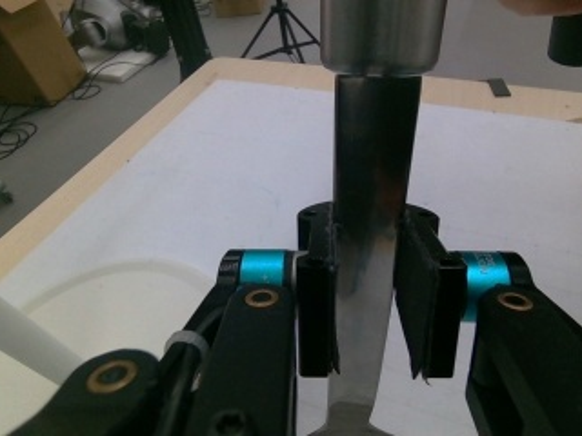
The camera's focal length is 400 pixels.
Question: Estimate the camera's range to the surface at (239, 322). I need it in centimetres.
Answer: 6.6 cm

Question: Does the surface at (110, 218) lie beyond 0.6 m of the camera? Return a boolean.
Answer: false

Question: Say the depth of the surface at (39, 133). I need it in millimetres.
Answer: 1820 mm

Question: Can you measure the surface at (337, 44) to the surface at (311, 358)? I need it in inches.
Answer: 2.5 in

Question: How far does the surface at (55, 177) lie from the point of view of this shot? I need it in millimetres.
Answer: 1577 mm

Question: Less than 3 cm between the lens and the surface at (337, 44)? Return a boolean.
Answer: false

